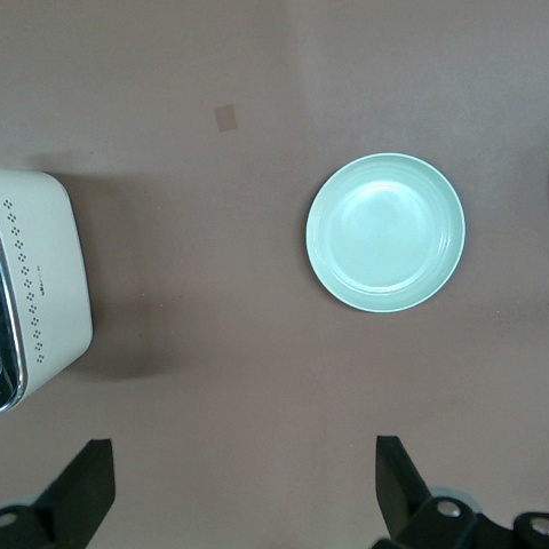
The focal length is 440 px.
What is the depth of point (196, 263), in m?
0.59
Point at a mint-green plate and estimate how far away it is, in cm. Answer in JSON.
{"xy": [384, 237], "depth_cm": 57.0}
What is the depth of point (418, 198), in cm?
56.0
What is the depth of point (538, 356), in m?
0.60
